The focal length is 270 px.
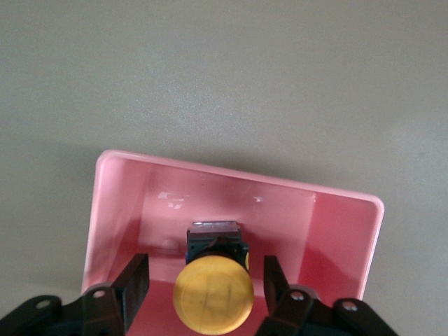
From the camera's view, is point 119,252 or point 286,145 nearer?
point 119,252

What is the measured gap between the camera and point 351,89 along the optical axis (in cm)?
20.0

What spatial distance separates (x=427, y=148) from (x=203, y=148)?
171 mm

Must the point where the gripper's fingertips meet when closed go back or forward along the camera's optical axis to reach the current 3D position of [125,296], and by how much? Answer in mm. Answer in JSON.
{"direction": "back", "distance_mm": 45}

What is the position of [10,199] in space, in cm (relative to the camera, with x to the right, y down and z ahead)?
(-16.0, 2.2, 20.0)

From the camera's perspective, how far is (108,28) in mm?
190

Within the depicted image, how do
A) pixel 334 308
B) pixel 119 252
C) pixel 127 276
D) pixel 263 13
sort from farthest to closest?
pixel 263 13 → pixel 119 252 → pixel 127 276 → pixel 334 308

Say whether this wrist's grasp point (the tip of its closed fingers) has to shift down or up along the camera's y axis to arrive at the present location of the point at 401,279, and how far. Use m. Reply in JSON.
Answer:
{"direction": "down", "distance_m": 0.029}

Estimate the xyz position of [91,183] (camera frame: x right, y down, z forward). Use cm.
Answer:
(-10.0, 1.0, 20.0)

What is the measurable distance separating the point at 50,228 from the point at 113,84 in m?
0.118

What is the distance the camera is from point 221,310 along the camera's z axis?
0.126 meters

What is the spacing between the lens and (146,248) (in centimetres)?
20.5

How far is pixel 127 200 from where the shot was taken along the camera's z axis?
0.548 feet

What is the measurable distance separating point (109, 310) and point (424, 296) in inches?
9.59

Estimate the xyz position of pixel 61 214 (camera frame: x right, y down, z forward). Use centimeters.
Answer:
(-12.4, 3.4, 20.2)

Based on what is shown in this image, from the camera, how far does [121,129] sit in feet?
0.647

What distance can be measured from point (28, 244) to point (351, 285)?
22.7cm

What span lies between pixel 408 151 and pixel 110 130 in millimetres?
224

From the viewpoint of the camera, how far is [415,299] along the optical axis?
219 millimetres

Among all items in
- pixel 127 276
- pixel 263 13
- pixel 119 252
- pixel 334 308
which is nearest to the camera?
pixel 334 308

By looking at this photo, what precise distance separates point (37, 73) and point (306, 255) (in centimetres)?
23.7

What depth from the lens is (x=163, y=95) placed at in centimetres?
19.6

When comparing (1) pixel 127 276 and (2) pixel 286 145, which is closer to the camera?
(1) pixel 127 276

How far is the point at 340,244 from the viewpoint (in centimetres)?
16.7

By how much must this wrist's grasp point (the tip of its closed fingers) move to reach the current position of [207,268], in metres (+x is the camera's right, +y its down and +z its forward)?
(0.002, -0.013, -0.036)

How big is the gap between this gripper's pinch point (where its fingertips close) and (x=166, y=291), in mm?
58

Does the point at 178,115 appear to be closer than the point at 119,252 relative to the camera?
No
